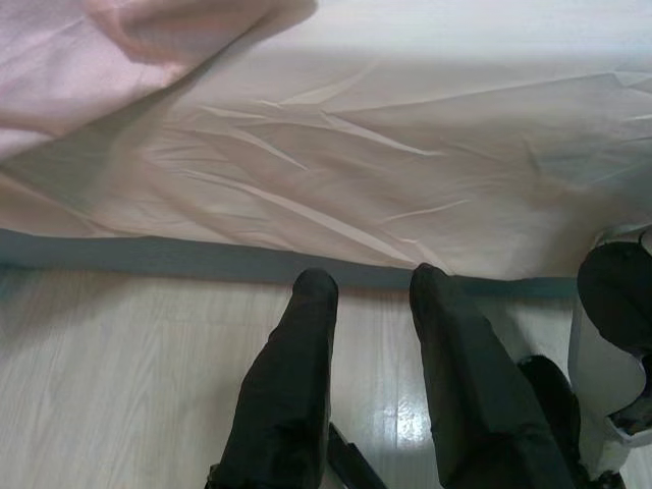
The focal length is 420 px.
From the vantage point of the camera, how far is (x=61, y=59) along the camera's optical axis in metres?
0.20

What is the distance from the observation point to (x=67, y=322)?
2.005 feet

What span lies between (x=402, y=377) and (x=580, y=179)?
1.294 ft

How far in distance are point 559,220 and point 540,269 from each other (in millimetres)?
74

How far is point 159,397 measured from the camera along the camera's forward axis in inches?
22.52

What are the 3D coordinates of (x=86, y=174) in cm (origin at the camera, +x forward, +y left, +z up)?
(30.1, 17.7, 5.1)

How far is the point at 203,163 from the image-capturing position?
0.946ft

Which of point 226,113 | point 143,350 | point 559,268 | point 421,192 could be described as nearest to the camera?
point 226,113

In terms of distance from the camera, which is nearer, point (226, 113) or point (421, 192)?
point (226, 113)

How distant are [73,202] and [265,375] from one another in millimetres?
337

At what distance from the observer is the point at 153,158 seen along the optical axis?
0.29 meters

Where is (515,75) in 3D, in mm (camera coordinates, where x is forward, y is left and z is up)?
(221, -100, 90)

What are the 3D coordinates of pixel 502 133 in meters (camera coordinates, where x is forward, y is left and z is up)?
(0.246, -0.103, 0.066)

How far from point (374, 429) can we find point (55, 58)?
531mm

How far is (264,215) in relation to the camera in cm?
33.9

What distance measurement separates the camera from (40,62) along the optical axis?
20.3cm

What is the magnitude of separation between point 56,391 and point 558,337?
2.354ft

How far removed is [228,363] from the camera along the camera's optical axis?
1.942 feet

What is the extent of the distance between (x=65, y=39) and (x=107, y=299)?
19.95 inches

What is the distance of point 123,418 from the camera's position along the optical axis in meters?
0.56

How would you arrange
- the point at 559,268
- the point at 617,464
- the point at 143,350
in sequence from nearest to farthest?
1. the point at 559,268
2. the point at 617,464
3. the point at 143,350

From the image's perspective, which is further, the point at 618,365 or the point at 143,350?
the point at 143,350

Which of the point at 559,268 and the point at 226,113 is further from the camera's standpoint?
the point at 559,268
